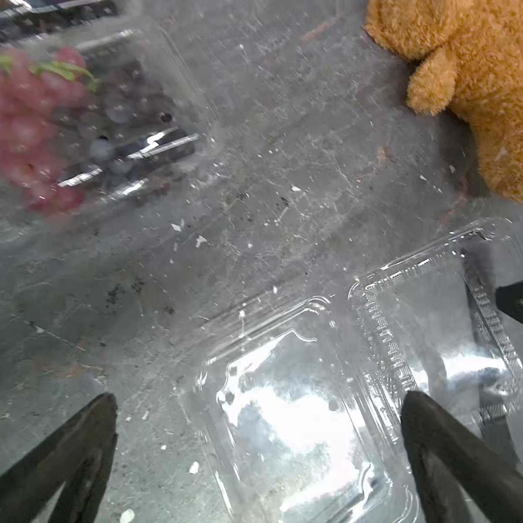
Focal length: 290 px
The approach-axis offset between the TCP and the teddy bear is 29.7 centimeters.
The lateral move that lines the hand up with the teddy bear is 25.8 centimeters to the right.
